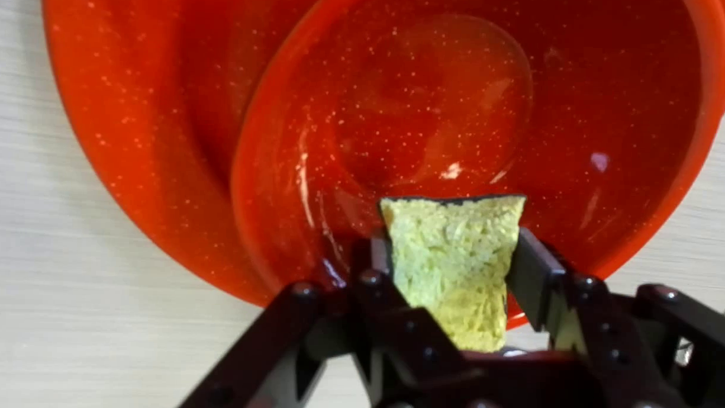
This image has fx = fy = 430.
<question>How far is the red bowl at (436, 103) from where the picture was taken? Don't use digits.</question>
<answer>nineteen centimetres</answer>
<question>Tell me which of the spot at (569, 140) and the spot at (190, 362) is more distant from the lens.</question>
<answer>the spot at (190, 362)</answer>
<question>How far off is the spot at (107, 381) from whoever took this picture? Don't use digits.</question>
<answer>twenty-seven centimetres</answer>
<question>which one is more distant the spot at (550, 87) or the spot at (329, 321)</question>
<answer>the spot at (550, 87)</answer>
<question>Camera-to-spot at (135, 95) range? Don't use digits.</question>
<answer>sixteen centimetres</answer>
